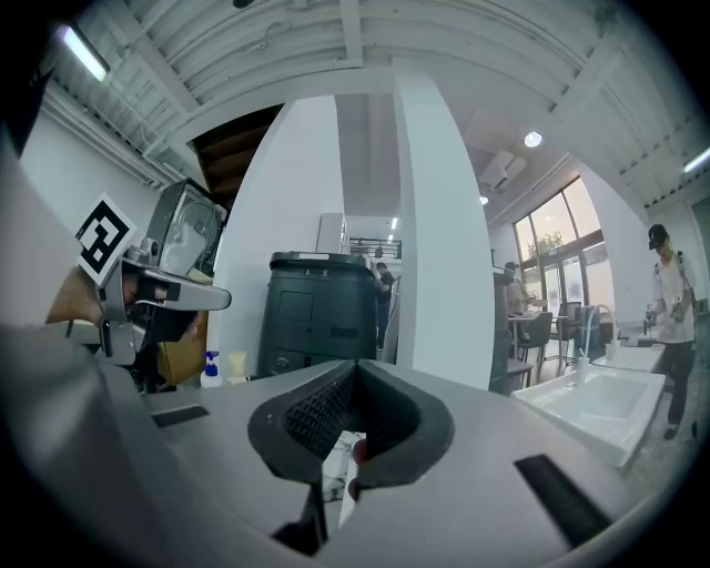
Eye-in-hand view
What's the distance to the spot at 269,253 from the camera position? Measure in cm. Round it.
It's 100cm away.

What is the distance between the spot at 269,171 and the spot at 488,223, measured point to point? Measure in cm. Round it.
Roughly 665cm in a straight line.

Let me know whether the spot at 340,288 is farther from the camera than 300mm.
Yep.

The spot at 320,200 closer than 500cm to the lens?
Yep.

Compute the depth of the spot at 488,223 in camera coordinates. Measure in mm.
It's about 4835mm away.

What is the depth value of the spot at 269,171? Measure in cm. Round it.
Estimated at 87cm.

